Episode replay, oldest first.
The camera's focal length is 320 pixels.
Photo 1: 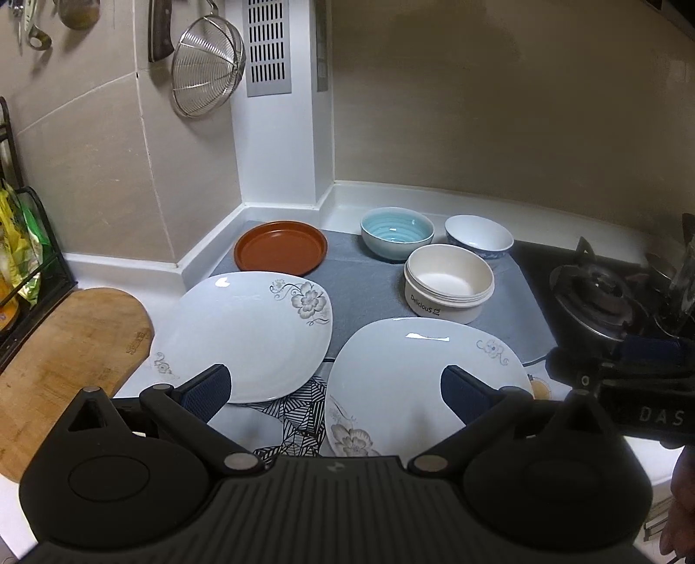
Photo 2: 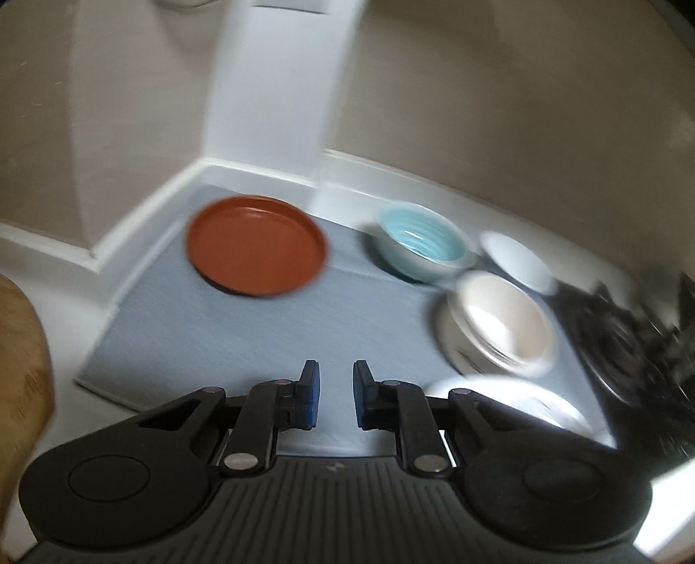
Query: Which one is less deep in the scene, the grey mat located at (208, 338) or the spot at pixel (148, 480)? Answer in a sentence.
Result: Between the grey mat located at (208, 338) and the spot at pixel (148, 480), the one more in the foreground is the spot at pixel (148, 480).
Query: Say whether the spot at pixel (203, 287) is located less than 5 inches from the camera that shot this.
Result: nope
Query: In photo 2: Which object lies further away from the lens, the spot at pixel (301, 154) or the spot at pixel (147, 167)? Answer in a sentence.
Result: Measured from the camera, the farther of the spot at pixel (301, 154) and the spot at pixel (147, 167) is the spot at pixel (301, 154).
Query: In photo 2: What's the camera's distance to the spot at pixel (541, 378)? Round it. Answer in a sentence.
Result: The estimated depth of the spot at pixel (541, 378) from the camera is 12 inches.
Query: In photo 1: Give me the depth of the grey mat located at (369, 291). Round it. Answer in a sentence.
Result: In camera coordinates, the grey mat located at (369, 291) has a depth of 18 inches.
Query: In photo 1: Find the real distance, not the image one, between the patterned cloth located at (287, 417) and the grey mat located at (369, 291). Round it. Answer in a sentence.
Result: The patterned cloth located at (287, 417) and the grey mat located at (369, 291) are 9 inches apart.
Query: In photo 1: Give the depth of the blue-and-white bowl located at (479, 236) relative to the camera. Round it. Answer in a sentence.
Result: The blue-and-white bowl located at (479, 236) appears at a camera distance of 20 inches.
